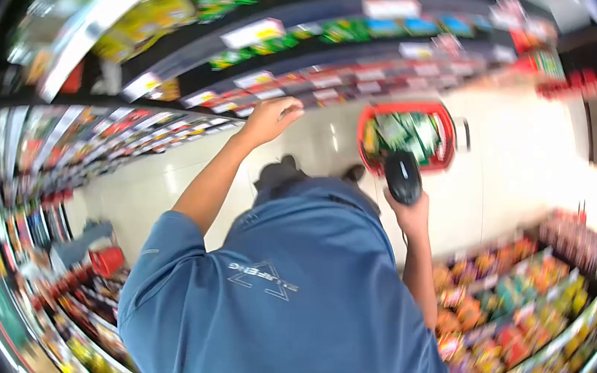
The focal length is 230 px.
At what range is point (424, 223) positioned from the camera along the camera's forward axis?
1.227 feet

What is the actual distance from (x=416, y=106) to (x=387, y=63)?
1.025 feet

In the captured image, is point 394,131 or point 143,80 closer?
point 143,80

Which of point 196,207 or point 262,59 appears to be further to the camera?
point 262,59

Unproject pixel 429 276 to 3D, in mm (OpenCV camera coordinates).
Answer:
(259, 180, 369)

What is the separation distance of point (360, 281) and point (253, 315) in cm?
14.2

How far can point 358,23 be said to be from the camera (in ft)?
1.455

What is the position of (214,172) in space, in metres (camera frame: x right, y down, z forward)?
(-0.154, -0.026, 0.396)

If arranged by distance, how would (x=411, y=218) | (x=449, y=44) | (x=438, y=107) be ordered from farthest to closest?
(x=438, y=107) → (x=449, y=44) → (x=411, y=218)

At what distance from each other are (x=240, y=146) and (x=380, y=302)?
13.85 inches

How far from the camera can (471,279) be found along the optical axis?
3.055 ft

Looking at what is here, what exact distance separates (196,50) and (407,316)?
1.841 ft

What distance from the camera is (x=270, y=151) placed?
131.8 centimetres

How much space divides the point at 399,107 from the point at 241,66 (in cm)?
68.5

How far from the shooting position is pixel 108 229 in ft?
5.452

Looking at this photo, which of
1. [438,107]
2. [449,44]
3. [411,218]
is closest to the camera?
[411,218]

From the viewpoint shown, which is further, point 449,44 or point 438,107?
point 438,107

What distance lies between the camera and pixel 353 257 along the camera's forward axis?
29.6 cm

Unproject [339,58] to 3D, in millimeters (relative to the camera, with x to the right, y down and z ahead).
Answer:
(128, -403, 620)

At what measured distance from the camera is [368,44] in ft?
1.789

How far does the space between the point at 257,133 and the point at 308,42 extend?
0.334 metres

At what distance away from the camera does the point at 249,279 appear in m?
0.207

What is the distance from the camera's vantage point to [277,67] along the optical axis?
0.621 metres
